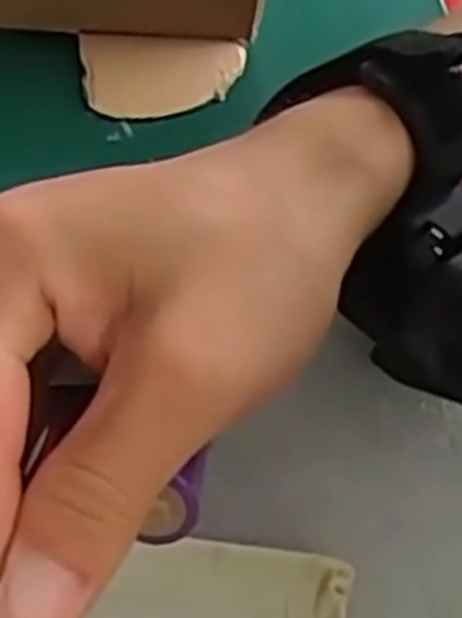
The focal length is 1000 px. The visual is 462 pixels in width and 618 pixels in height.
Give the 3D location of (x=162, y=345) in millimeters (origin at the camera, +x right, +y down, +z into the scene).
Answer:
(-12, 6, 179)

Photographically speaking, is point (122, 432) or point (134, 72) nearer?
point (122, 432)

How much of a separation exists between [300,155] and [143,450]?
0.07 meters

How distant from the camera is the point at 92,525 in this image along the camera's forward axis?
0.18 meters

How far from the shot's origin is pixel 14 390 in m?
0.18

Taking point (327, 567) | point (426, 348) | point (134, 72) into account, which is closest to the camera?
point (327, 567)

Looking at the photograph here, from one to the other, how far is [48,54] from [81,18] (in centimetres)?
2.0

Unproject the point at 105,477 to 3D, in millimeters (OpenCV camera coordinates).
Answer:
(-22, 30, 180)

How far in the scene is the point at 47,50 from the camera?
37.8 cm

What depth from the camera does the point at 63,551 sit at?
0.584ft

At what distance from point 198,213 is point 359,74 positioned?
76 millimetres

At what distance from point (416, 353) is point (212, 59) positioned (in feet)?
0.60

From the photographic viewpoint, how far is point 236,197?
199mm

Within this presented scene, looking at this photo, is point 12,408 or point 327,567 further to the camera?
point 327,567

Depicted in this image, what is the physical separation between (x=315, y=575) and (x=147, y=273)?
0.08 metres

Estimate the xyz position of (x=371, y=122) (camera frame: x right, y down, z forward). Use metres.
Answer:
(0.033, -0.044, 0.233)

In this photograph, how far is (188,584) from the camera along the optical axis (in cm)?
21.8

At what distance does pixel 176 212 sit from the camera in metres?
0.19

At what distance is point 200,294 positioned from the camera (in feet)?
0.60

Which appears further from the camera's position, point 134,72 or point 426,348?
point 134,72

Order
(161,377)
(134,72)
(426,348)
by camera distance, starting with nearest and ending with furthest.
(161,377)
(426,348)
(134,72)

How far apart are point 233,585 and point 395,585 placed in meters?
0.04

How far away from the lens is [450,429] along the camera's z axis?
27.2 centimetres
